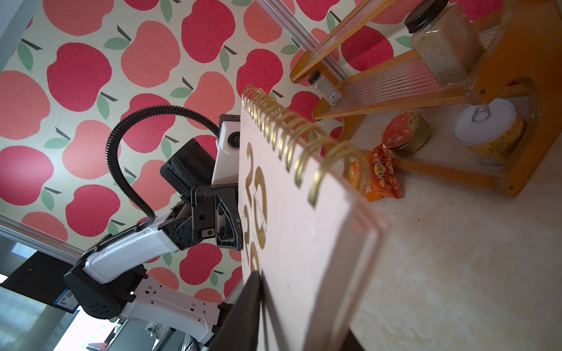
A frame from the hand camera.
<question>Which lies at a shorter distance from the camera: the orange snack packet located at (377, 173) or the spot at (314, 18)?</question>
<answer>The orange snack packet located at (377, 173).</answer>
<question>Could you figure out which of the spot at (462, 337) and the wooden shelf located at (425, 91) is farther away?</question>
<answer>The wooden shelf located at (425, 91).</answer>
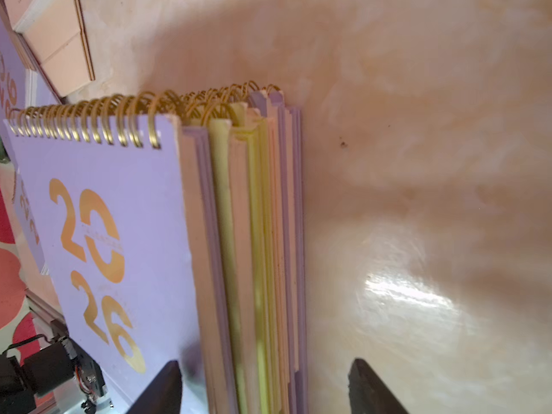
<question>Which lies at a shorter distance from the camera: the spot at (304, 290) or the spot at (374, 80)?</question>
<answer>The spot at (374, 80).</answer>
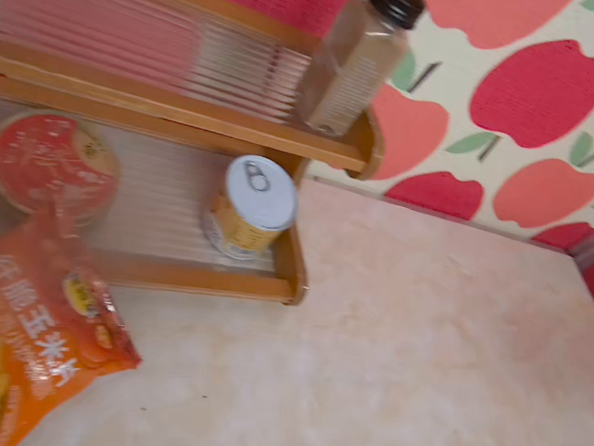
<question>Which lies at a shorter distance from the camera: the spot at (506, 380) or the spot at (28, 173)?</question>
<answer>The spot at (28, 173).</answer>
